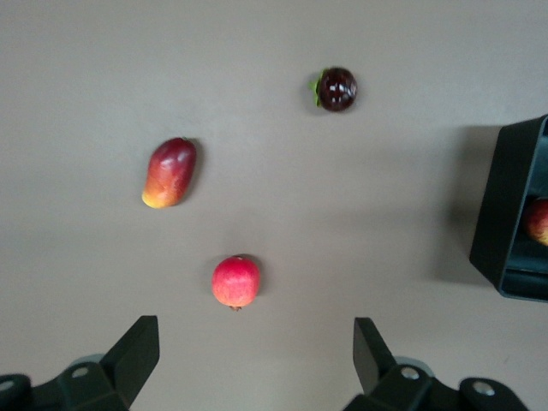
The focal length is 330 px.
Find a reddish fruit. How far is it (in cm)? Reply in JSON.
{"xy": [172, 163], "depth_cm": 48.9}
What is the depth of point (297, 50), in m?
0.496
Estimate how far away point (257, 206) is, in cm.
54.7
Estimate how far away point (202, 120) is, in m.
0.526
